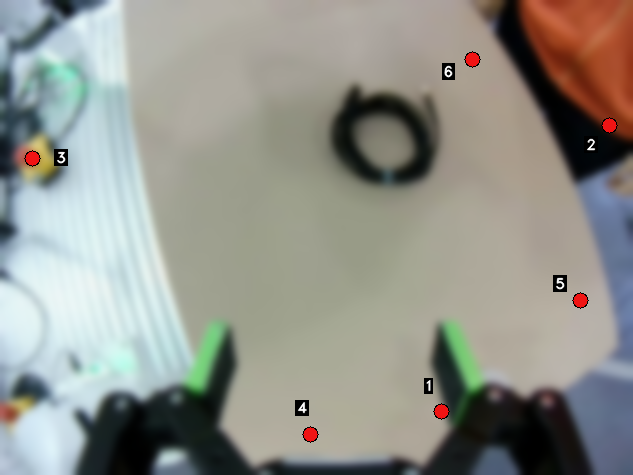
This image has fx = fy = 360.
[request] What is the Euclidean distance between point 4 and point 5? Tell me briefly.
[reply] Around 42.2 centimetres, point to point.
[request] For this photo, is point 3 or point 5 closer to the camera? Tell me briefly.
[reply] point 5
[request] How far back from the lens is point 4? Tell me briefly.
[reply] 40.4 centimetres from the camera.
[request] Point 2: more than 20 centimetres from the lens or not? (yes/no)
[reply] yes
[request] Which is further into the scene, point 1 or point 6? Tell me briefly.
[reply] That's point 6.
